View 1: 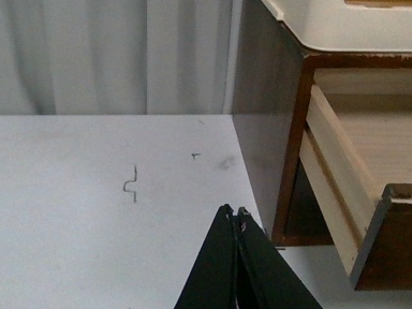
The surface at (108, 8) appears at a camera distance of 0.565 m.
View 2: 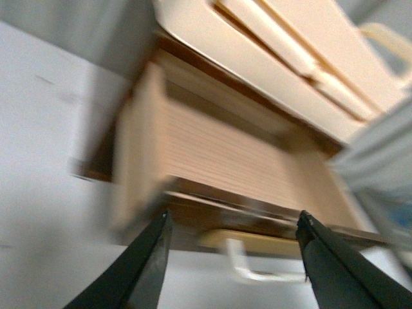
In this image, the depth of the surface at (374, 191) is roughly 0.886 m.
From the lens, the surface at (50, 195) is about 0.293 m away.
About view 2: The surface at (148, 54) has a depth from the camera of 0.240 m.
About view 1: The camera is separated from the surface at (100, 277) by 0.418 m.
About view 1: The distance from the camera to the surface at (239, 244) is 0.085 m.
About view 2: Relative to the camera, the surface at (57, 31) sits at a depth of 0.454 m.
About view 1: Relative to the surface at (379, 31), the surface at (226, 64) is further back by 0.299 m.
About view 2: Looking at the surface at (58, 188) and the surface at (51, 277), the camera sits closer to the surface at (51, 277).
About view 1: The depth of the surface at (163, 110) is 0.666 m.
